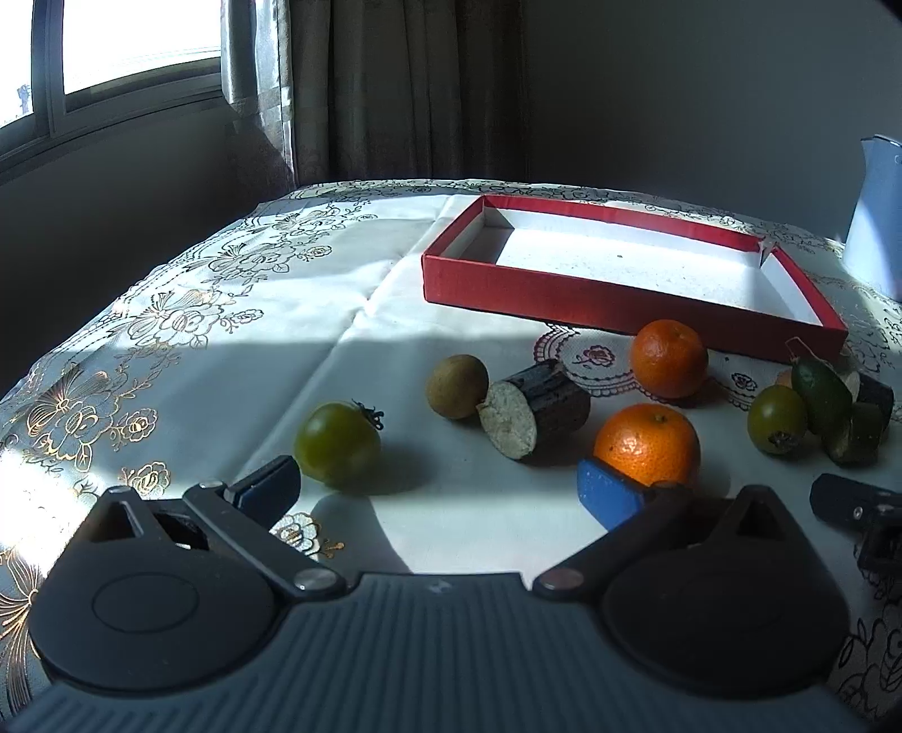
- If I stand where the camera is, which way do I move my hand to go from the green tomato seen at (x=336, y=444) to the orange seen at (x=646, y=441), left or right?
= right
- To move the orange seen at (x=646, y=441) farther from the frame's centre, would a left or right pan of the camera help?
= left
